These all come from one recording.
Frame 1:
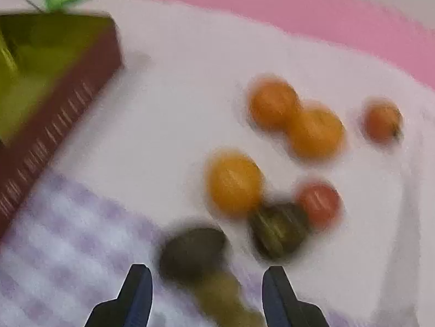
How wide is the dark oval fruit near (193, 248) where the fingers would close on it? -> 3.7 centimetres
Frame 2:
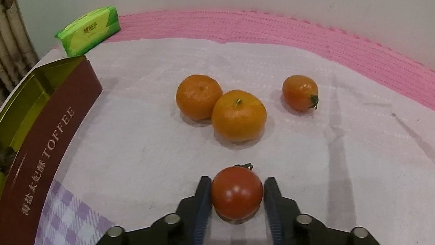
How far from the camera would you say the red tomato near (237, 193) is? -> 10.0 centimetres
